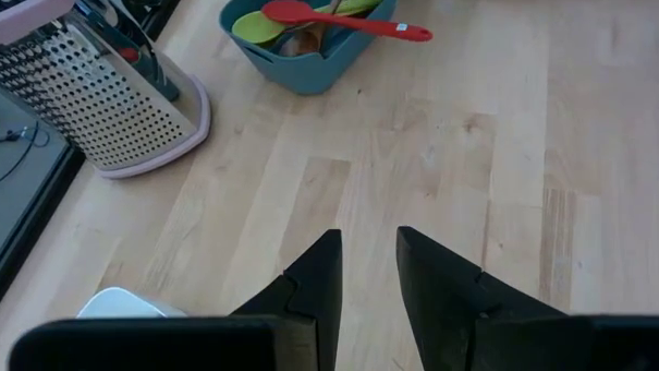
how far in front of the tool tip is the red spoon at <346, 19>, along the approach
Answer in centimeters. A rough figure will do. 34 cm.
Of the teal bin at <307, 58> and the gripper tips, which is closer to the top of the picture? The teal bin at <307, 58>.
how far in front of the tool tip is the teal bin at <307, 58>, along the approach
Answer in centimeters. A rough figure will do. 29 cm.
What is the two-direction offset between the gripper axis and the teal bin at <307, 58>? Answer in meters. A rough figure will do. 0.04 m to the left and 0.05 m up.
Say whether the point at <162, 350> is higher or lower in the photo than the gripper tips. Lower.
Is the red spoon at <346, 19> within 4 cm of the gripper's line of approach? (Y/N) N.
